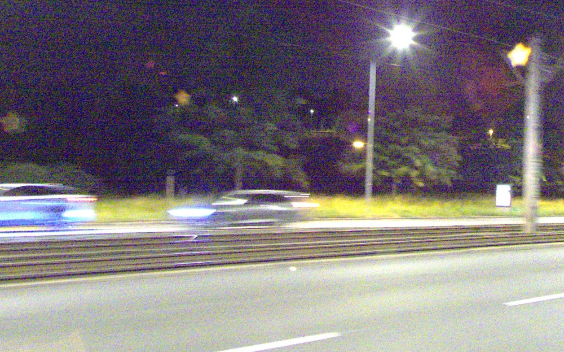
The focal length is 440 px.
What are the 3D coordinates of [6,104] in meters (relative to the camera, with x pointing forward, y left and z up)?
(55.70, 31.57, 7.92)

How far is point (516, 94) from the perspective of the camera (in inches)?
1848

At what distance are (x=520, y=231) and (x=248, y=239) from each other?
9167 millimetres

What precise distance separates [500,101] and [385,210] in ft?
85.4

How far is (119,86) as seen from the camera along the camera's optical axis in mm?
43144

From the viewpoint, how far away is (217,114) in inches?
1252

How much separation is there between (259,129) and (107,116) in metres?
18.3

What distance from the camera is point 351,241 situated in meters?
11.2

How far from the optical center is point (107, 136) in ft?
139

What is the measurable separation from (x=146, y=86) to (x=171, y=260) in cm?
4561

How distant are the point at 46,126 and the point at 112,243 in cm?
3650

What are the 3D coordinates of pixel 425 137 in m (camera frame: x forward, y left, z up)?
(38.17, -12.71, 3.31)

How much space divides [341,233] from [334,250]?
4206mm

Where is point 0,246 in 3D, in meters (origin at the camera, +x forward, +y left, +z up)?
(9.96, 5.82, -1.44)

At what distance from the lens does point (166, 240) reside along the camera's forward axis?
11.4m

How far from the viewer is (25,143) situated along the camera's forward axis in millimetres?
40733

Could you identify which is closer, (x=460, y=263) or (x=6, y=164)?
(x=460, y=263)

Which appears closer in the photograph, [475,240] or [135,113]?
[475,240]

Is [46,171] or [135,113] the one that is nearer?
[46,171]

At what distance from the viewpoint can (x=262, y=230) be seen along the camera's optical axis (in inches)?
552

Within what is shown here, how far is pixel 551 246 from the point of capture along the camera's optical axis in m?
9.88

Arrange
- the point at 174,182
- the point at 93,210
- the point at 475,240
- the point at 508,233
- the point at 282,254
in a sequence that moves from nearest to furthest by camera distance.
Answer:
the point at 282,254
the point at 475,240
the point at 508,233
the point at 93,210
the point at 174,182

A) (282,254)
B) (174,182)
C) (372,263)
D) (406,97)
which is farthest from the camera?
(174,182)
